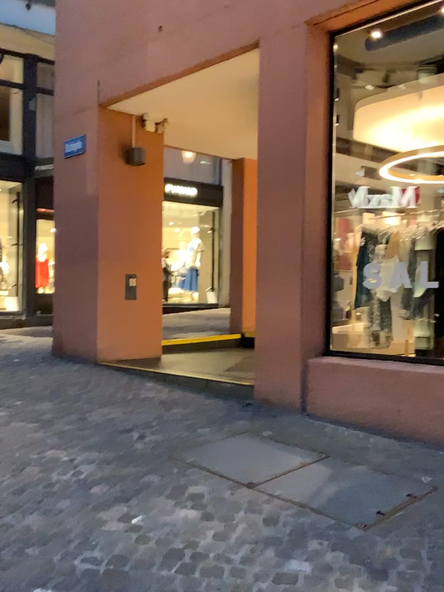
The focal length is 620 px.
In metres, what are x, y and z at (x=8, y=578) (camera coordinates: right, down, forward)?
(-0.84, 1.11, 2.42)

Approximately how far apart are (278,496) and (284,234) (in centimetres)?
226

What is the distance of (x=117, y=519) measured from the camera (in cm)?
294

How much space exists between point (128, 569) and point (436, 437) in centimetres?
236

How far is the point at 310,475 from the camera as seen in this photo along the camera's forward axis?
350cm

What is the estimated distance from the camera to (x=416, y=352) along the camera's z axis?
4854mm

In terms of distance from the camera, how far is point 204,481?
3433mm

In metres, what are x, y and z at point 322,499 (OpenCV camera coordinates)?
(0.51, 1.03, 3.18)

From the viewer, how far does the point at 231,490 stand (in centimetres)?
331

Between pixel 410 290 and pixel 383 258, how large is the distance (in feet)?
1.07

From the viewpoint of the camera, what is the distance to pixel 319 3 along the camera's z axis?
471cm

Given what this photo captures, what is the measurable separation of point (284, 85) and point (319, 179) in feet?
2.76

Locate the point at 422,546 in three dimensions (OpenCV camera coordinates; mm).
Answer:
(852, 1064, 2668)

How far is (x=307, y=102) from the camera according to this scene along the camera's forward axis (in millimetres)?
4837

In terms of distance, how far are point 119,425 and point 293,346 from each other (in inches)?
57.3

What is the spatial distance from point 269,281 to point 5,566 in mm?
2999

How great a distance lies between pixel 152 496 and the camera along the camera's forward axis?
127 inches

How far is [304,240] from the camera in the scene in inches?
190
